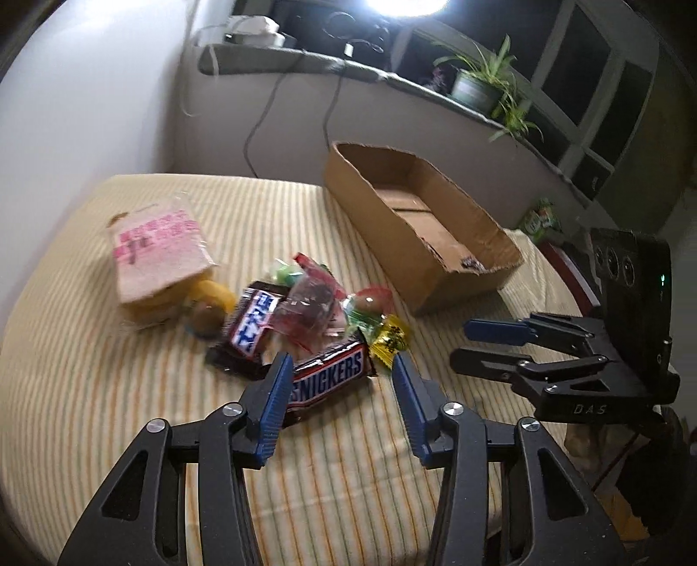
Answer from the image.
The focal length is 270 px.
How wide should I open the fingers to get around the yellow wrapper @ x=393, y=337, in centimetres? 2.5 centimetres.
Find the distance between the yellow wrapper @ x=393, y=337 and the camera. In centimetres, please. 21.1 centimetres.
